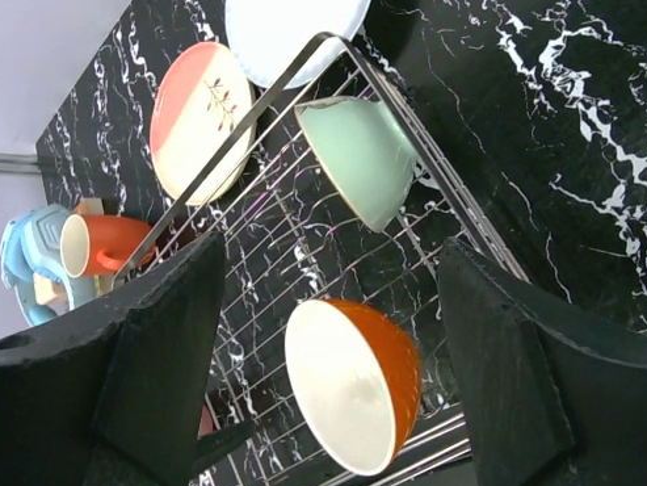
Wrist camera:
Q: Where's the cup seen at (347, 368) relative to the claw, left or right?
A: Right, no doubt.
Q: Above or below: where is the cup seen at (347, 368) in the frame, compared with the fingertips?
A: In the frame, the cup seen at (347, 368) is below the fingertips.
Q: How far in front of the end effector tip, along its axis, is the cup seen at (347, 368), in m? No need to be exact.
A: About 0.06 m, forward only.
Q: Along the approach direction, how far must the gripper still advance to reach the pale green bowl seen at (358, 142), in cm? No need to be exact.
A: Looks like 18 cm.
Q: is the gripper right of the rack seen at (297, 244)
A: yes
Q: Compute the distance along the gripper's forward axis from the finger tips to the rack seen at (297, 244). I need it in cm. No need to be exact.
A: 23 cm forward.
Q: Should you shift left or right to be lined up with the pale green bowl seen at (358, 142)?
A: Right for the pale green bowl seen at (358, 142).
